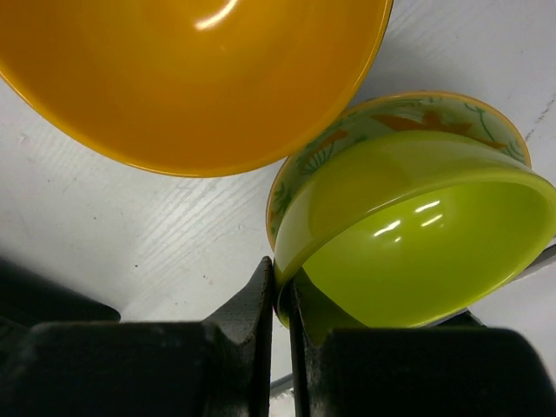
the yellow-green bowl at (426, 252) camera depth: 17.5 cm
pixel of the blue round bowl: can't see any blue round bowl
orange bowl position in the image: (191, 78)
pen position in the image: no pen in this image
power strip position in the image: power strip not found
